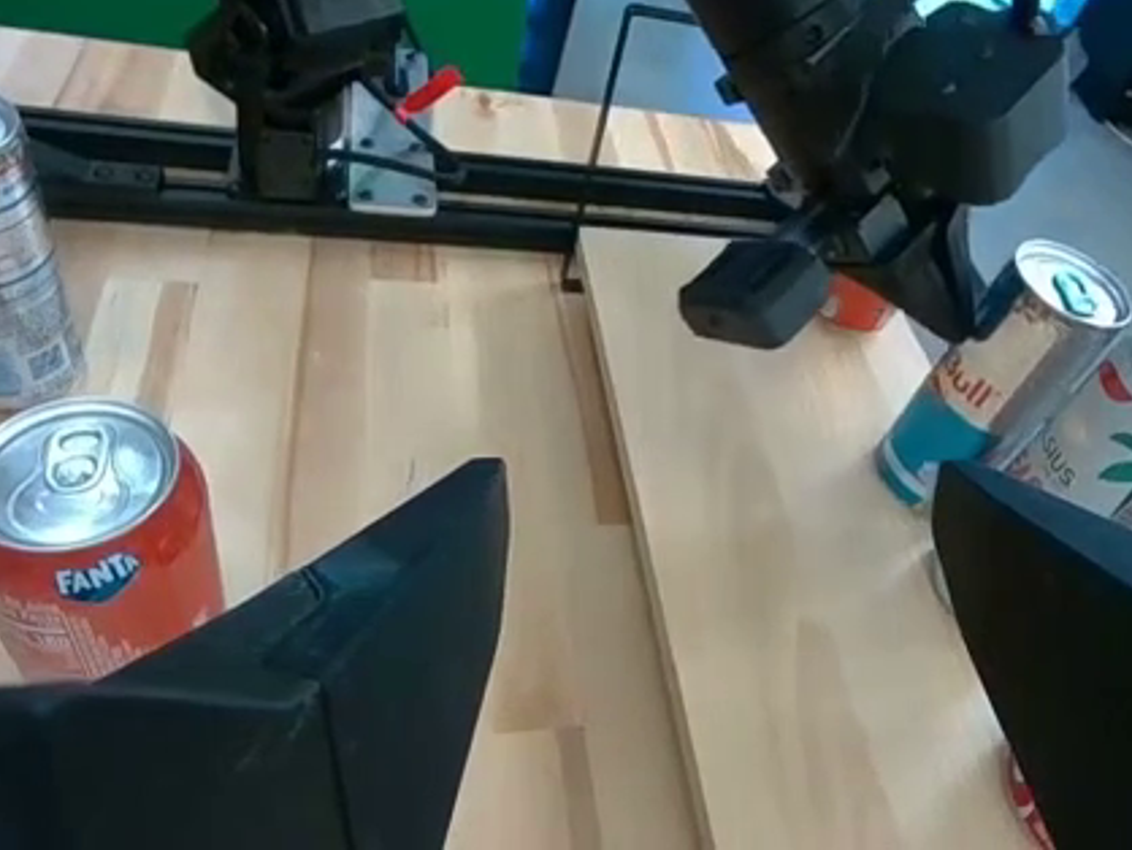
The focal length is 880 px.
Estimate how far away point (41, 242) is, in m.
0.35
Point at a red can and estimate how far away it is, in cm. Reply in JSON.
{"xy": [79, 523], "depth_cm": 24.2}
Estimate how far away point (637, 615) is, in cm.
40.1
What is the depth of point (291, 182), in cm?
49.4
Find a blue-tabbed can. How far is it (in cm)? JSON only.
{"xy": [1054, 307], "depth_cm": 34.6}
